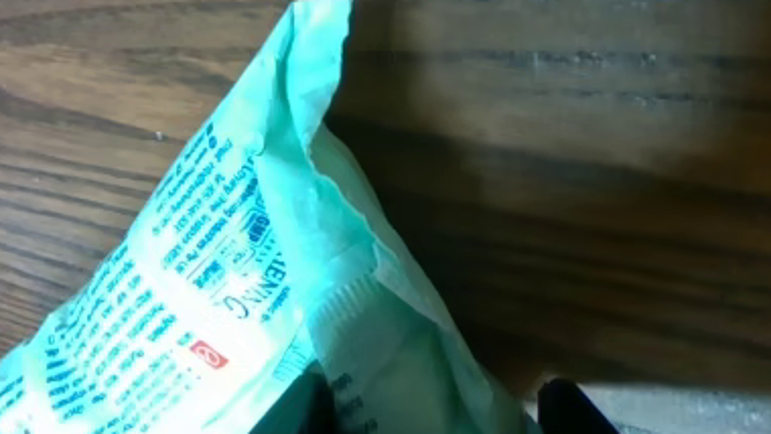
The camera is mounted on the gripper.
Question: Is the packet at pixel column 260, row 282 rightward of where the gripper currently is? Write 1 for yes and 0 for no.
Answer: 0

